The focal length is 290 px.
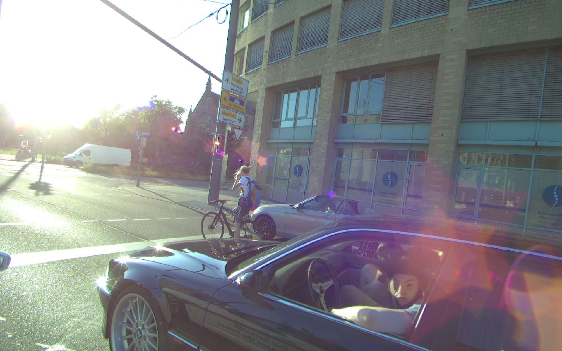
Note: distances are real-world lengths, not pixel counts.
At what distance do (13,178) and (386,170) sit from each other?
17.6 meters

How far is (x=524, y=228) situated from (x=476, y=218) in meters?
1.39

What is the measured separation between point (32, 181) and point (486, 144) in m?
19.8

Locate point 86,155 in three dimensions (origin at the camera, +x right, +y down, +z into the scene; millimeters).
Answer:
(-22220, -3043, 32782)

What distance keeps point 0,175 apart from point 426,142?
20.0 m

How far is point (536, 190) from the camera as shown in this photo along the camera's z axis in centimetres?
988

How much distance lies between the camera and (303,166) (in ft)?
53.5

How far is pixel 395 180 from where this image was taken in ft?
41.7

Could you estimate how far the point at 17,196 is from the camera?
357 inches

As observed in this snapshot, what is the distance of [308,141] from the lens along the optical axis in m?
15.8

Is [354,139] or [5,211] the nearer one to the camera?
[5,211]

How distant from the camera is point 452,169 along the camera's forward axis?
35.2 feet

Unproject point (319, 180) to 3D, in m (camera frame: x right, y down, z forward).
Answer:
(1.86, -0.16, 14.54)

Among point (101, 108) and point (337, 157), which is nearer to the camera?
point (337, 157)

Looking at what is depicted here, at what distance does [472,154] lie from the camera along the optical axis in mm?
11689

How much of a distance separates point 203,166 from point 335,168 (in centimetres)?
5894

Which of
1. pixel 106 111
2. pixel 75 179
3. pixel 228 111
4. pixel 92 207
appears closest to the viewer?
pixel 92 207

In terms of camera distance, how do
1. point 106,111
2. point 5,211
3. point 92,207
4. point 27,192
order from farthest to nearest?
point 106,111, point 27,192, point 92,207, point 5,211

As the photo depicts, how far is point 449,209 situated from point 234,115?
32.7 feet

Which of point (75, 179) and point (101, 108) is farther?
point (101, 108)

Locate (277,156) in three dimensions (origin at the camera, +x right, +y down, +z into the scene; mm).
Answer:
(-317, -1645, 18117)

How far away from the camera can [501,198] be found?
34.3 feet

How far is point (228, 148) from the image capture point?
76.5 feet
